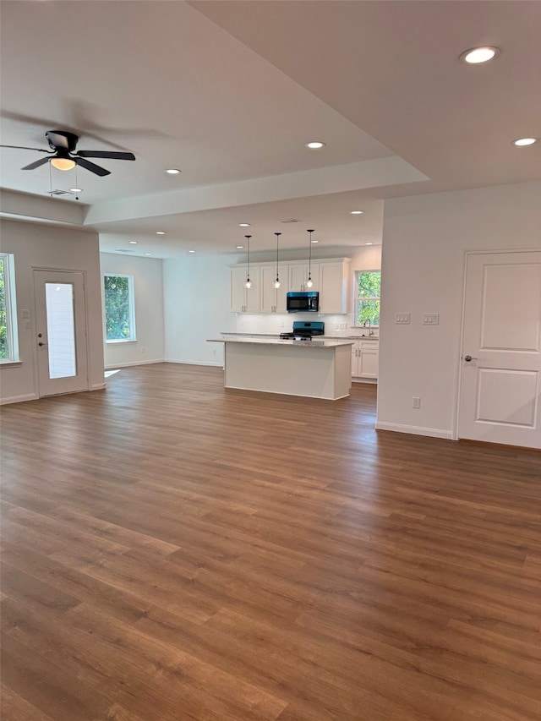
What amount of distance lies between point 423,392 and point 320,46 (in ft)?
12.7

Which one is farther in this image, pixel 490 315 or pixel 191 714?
pixel 490 315

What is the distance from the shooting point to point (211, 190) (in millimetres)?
5633

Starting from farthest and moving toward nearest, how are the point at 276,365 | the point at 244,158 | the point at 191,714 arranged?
1. the point at 276,365
2. the point at 244,158
3. the point at 191,714

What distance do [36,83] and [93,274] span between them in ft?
16.5

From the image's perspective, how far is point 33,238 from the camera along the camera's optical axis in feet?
22.9

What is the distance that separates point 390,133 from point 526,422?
322 cm

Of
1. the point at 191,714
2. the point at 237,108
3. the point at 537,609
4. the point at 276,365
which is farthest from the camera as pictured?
the point at 276,365

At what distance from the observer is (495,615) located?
2.16 m

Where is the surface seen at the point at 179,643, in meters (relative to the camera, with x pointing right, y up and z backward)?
(-0.39, -1.21, -1.97)

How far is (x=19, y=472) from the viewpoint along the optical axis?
13.2 ft

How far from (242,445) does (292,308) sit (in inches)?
210

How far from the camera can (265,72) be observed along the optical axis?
9.31 ft

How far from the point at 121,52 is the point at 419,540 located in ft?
11.2

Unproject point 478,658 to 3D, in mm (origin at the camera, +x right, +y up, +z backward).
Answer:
(858, -1225, -1900)

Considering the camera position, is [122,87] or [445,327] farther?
[445,327]

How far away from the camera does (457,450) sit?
185 inches

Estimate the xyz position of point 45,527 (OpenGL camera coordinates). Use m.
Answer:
(-1.47, -1.09, -3.02)

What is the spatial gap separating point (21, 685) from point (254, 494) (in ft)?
6.50

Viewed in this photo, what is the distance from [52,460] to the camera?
14.3ft

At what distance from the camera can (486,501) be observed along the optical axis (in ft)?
11.3

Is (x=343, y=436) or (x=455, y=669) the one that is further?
(x=343, y=436)

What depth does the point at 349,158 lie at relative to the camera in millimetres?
4504
